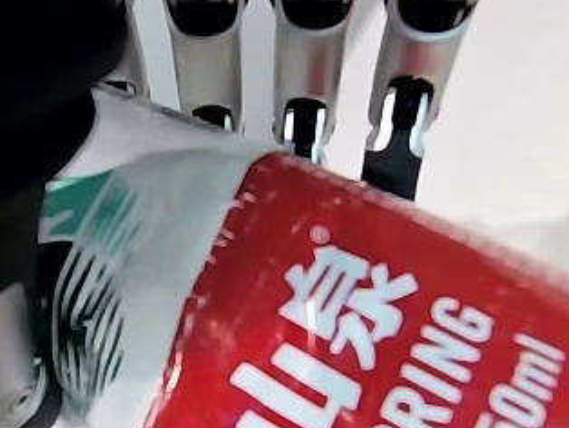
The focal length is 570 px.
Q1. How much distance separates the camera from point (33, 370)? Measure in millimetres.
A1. 79 mm

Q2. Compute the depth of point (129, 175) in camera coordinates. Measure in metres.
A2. 0.09 m

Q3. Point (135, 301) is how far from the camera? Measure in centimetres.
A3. 8 cm

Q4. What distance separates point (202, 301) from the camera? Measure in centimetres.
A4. 8 cm

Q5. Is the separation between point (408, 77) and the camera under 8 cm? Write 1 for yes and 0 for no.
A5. 0

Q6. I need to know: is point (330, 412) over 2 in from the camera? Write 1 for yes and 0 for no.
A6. 1

